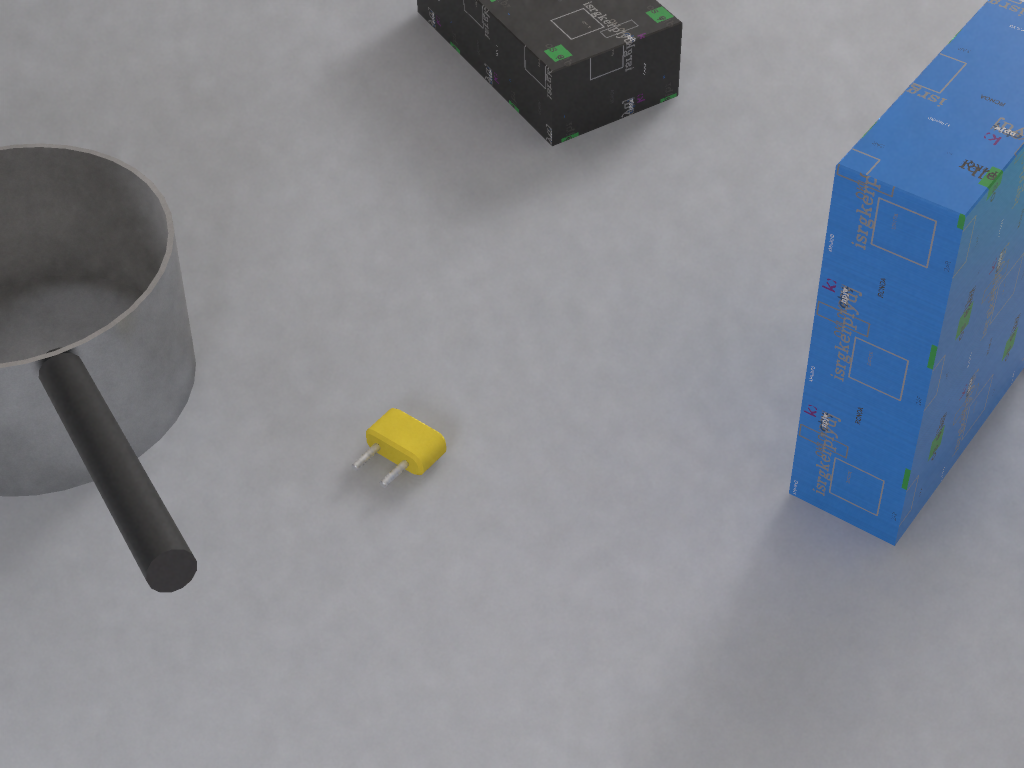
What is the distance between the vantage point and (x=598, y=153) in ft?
3.631

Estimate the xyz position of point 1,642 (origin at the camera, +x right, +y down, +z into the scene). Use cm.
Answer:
(-24.3, 12.3, 86.1)

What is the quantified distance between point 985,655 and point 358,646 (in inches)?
11.58

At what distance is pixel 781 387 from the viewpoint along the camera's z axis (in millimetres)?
968

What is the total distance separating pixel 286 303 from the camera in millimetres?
1019

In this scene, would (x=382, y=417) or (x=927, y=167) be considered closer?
(x=927, y=167)

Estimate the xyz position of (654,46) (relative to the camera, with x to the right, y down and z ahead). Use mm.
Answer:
(87, -206, 1104)

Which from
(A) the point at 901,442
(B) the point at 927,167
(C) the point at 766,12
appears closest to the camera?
(B) the point at 927,167

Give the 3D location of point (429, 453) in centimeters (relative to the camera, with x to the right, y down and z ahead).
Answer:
(-4.2, 3.5, 92.2)

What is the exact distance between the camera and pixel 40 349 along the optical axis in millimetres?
992

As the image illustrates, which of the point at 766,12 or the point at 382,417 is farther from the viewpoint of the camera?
the point at 766,12

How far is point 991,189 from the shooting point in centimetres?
75.3

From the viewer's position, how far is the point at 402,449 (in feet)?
3.022

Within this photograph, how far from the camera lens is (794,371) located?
3.201 feet

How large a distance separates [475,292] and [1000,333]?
0.295 metres

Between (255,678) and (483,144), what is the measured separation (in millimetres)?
406

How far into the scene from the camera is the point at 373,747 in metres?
0.817

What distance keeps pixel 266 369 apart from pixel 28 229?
15.8cm

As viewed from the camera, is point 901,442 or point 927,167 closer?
point 927,167

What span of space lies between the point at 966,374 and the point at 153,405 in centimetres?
40.7

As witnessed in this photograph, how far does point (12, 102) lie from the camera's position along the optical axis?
1.152m

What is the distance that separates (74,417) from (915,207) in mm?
383

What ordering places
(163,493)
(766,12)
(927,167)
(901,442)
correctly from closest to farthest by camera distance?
1. (927,167)
2. (901,442)
3. (163,493)
4. (766,12)
